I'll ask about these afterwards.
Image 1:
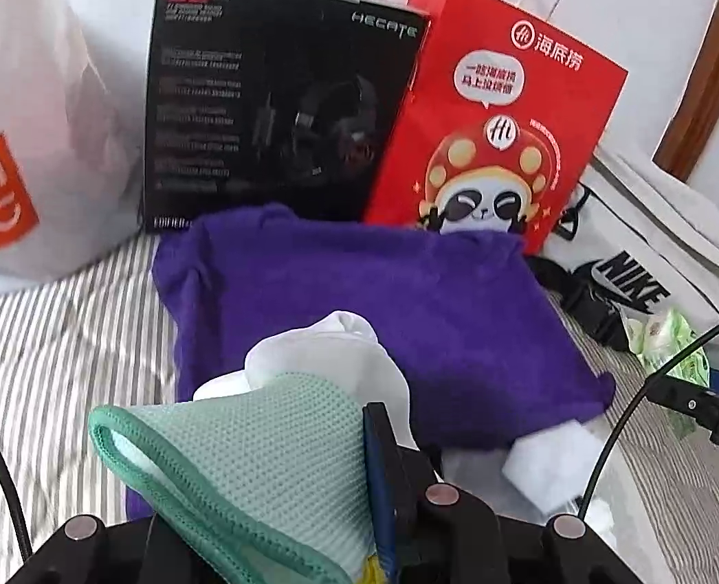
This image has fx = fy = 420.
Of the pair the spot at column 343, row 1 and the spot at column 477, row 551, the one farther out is the spot at column 343, row 1.
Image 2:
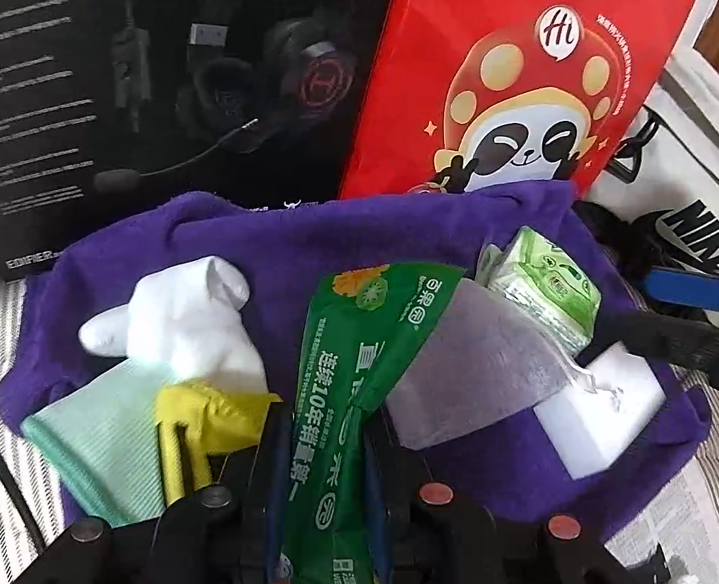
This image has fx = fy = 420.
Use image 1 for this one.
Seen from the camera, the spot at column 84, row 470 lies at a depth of 19.8 cm.
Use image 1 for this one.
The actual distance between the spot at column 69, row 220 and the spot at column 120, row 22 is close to 19.7 cm.
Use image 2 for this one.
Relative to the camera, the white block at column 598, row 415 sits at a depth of 18.8 cm.
